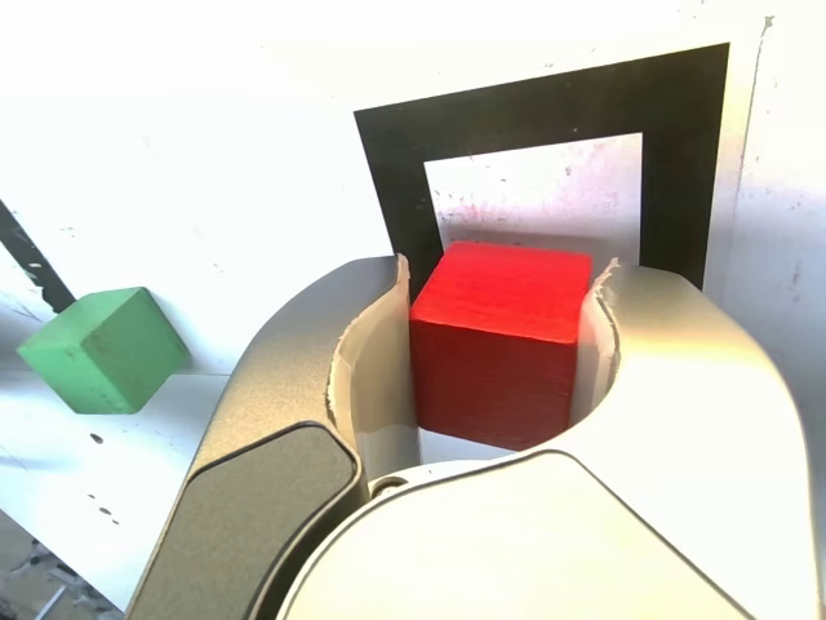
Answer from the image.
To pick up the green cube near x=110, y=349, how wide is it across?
6 cm.

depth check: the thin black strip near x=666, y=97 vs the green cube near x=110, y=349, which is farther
The green cube.

